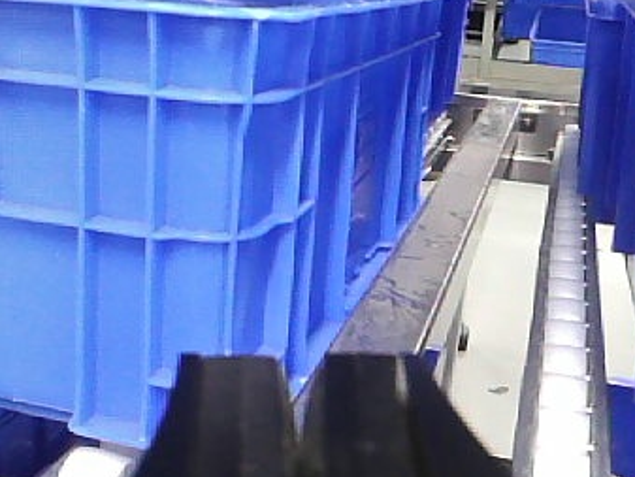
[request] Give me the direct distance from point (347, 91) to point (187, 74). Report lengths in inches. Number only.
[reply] 4.6
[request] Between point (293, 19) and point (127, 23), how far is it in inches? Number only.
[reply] 2.1
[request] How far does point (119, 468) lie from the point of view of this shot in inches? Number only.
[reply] 13.7
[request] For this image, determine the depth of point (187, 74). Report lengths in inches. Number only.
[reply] 11.9
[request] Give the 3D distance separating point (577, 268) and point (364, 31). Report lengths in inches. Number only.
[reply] 11.3
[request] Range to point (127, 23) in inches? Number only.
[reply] 11.7
